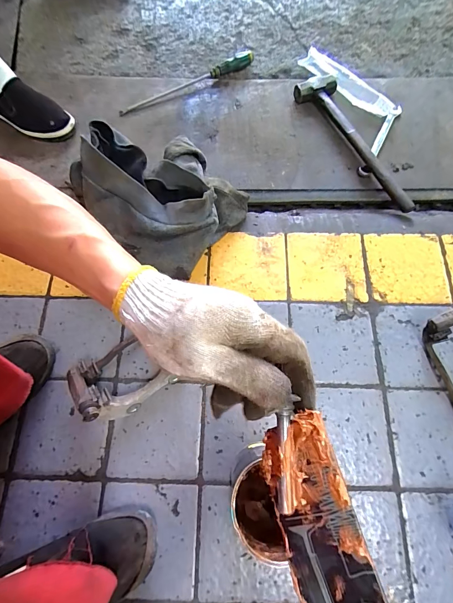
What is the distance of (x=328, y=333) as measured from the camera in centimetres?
58.0

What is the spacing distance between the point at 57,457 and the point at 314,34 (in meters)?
1.194

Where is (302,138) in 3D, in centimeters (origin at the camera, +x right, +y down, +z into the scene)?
(18.5, -39.7, 77.2)

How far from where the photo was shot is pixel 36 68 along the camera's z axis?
878 millimetres

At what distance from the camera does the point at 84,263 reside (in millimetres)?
261

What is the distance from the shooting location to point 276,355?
0.759 ft

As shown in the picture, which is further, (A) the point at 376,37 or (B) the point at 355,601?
(A) the point at 376,37

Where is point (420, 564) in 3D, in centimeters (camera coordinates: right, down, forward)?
(28.3, 38.4, 46.3)

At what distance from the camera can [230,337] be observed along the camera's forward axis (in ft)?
0.750

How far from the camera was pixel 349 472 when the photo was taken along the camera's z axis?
501 millimetres

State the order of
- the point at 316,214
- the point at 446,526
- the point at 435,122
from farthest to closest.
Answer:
the point at 435,122 > the point at 316,214 > the point at 446,526

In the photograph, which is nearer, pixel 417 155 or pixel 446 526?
pixel 446 526

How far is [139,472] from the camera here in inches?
20.04

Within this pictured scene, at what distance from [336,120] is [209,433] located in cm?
74.7

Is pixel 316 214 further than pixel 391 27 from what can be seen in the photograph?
No

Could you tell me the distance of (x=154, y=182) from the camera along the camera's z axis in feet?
1.995

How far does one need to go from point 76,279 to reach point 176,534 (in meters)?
0.427

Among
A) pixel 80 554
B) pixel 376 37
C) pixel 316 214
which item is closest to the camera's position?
pixel 80 554

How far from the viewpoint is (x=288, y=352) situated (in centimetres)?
22.9

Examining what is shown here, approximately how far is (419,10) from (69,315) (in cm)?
125.6

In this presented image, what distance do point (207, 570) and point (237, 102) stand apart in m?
0.975

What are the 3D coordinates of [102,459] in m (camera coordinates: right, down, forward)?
(-0.201, 0.257, 0.515)

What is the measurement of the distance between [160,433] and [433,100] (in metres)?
0.998
